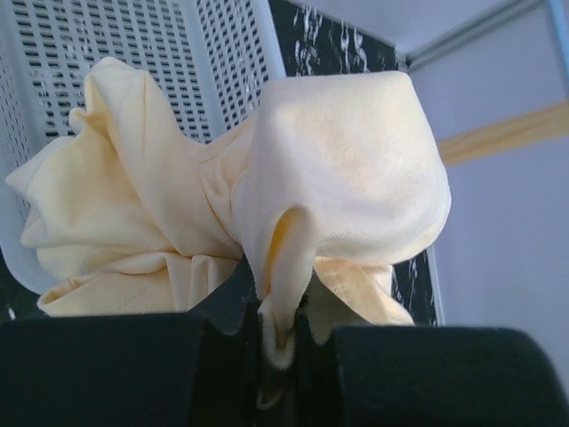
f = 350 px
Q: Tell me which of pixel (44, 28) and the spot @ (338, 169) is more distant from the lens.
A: pixel (44, 28)
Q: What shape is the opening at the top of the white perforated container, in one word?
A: Rectangular
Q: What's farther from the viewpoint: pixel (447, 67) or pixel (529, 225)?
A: pixel (447, 67)
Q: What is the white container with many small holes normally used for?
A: It is normally used for holding things such as laundry.
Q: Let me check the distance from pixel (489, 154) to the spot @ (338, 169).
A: 704 mm
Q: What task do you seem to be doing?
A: You seem to be moving a pale cream cloth into or out of a white basket.
